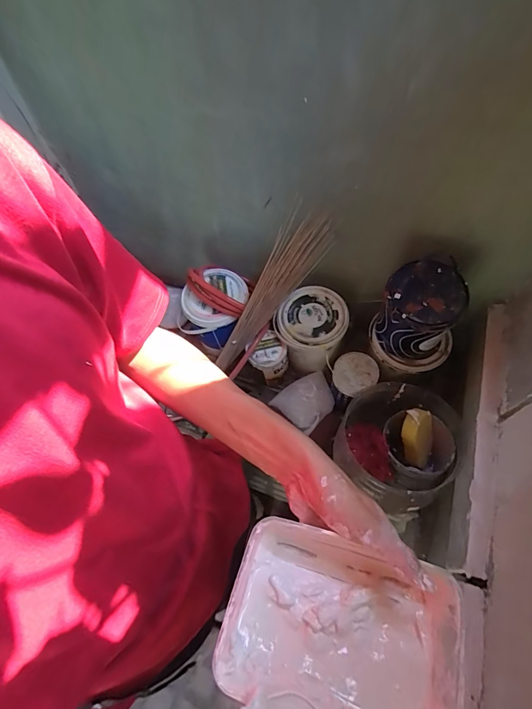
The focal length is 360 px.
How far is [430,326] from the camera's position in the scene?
0.67m

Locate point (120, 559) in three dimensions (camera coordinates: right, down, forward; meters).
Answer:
(-0.122, 0.172, 0.300)

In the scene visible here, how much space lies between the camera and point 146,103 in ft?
2.46

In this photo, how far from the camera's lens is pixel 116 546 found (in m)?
0.29

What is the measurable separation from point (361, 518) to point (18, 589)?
235 mm

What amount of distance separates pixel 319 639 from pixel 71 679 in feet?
0.66

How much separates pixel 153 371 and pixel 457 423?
0.60 meters

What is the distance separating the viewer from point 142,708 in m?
1.06

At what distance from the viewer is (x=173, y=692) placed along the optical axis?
106.7 cm

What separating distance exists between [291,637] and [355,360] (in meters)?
0.65

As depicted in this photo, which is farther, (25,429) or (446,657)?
(446,657)

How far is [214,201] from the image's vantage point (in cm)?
90.2

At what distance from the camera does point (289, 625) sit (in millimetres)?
281

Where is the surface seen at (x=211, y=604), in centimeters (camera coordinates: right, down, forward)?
(-6.2, 28.2, 40.2)

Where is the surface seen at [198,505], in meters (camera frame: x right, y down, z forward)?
(-0.076, 0.168, 0.398)

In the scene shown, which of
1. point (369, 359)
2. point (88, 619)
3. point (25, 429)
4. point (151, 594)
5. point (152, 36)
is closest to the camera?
point (25, 429)

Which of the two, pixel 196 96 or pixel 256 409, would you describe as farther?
pixel 196 96

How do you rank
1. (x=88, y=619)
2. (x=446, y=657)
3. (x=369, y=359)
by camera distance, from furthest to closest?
(x=369, y=359), (x=88, y=619), (x=446, y=657)

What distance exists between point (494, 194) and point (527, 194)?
48 mm

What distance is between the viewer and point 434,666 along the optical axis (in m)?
0.27

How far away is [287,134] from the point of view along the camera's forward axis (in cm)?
69.1

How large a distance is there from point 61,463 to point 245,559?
0.502 feet

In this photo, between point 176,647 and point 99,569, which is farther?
point 176,647
